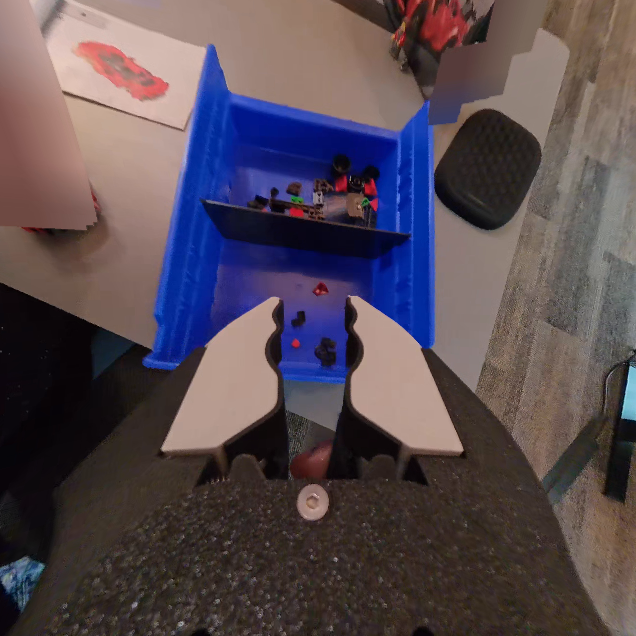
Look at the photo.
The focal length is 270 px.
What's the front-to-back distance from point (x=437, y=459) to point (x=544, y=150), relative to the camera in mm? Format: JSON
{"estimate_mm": 1282}
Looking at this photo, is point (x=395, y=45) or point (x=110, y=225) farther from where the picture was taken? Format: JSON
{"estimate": "point (x=395, y=45)"}
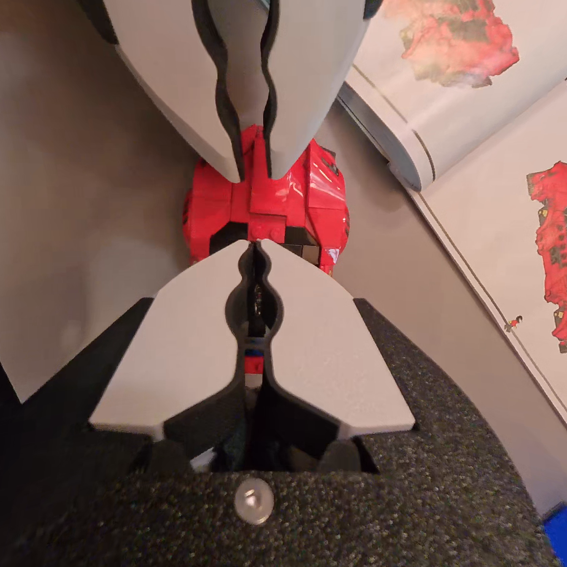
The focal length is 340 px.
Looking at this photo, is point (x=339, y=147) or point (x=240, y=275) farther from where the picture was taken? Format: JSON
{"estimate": "point (x=339, y=147)"}
